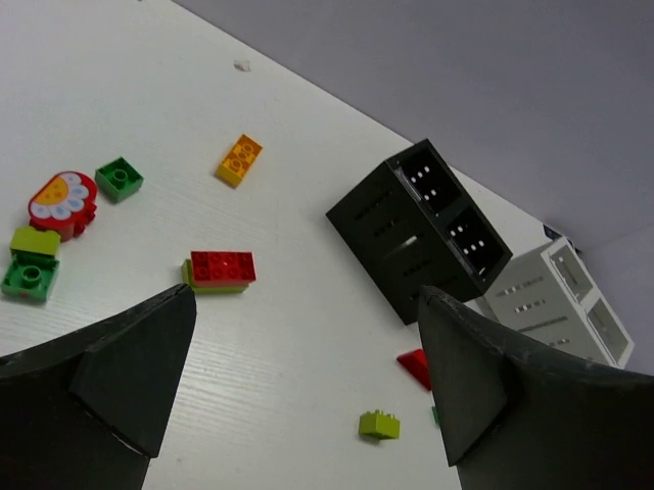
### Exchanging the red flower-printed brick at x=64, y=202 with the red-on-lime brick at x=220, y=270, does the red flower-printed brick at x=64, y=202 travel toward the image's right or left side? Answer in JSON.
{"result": "right"}

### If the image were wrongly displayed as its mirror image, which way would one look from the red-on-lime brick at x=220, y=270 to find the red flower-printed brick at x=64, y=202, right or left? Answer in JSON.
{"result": "right"}

